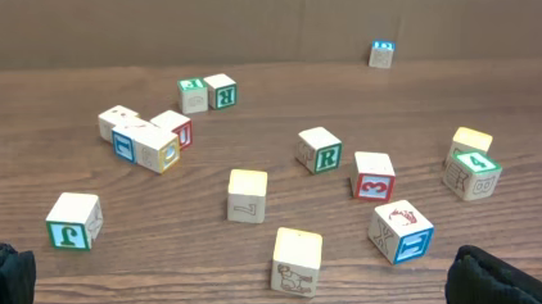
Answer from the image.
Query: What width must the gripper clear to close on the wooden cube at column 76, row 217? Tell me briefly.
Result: Close to 41 millimetres.
